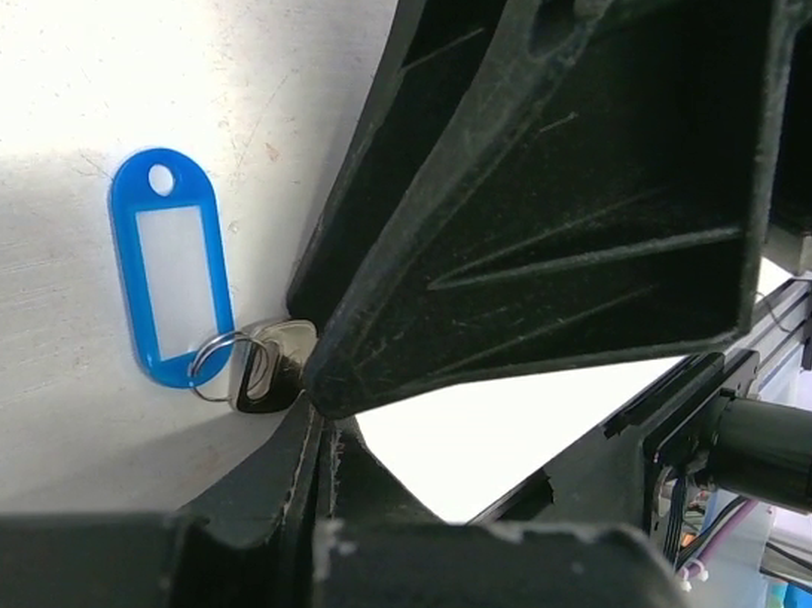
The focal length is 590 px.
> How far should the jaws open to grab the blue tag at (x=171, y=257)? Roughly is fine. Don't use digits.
two centimetres
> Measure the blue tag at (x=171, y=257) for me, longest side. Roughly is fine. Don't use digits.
five centimetres
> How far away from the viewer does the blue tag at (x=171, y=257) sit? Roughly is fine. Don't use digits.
twelve centimetres
